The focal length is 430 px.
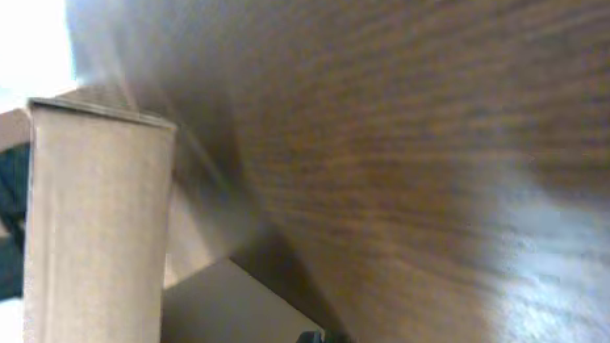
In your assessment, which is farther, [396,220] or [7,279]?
[7,279]

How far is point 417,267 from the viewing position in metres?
0.12

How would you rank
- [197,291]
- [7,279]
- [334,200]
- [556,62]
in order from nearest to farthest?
[556,62], [334,200], [197,291], [7,279]

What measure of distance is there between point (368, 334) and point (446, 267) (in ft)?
0.25

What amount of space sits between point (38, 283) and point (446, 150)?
0.12 metres

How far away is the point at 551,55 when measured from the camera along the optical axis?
6.6cm

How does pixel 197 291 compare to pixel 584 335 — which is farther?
pixel 197 291

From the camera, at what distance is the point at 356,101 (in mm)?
114

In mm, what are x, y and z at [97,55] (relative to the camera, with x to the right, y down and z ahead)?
(-224, -125, 479)

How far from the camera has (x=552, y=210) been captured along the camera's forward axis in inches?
2.99

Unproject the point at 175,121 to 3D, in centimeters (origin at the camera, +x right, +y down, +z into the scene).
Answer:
(-9.0, -3.5, 30.6)

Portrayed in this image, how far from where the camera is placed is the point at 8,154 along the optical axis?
44.2cm

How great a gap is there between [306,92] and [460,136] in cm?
5.9

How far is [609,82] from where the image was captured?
0.06 meters

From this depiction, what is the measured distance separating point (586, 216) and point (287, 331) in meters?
0.19

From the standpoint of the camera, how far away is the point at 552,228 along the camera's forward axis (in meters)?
0.08

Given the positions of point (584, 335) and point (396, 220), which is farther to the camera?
point (396, 220)

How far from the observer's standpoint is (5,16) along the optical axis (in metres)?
0.54

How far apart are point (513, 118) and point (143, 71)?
30.2 centimetres

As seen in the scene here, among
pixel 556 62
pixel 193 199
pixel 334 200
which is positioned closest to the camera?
pixel 556 62

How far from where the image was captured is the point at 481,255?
97mm

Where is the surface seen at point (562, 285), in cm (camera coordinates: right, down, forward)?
(5.1, 2.3, 8.1)

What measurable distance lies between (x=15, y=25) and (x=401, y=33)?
2.070ft
